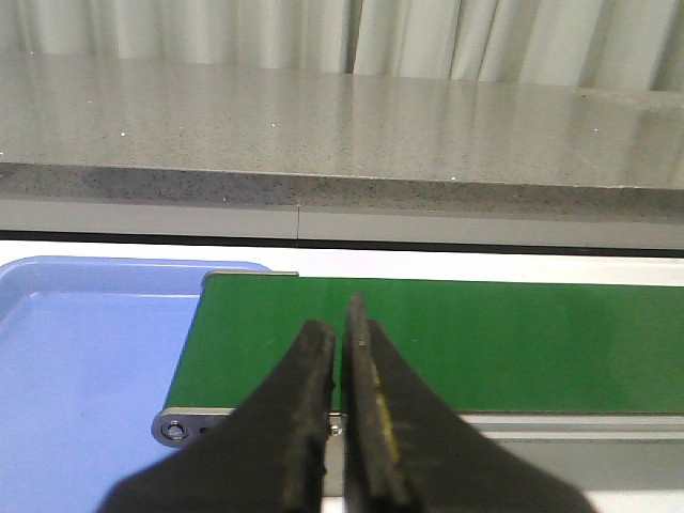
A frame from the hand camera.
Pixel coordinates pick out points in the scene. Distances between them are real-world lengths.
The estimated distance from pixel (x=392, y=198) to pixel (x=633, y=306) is 10 inches.
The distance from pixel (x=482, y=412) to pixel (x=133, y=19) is 42 inches.
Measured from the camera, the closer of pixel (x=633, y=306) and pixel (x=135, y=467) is pixel (x=135, y=467).
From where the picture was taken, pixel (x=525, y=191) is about 24 inches away.
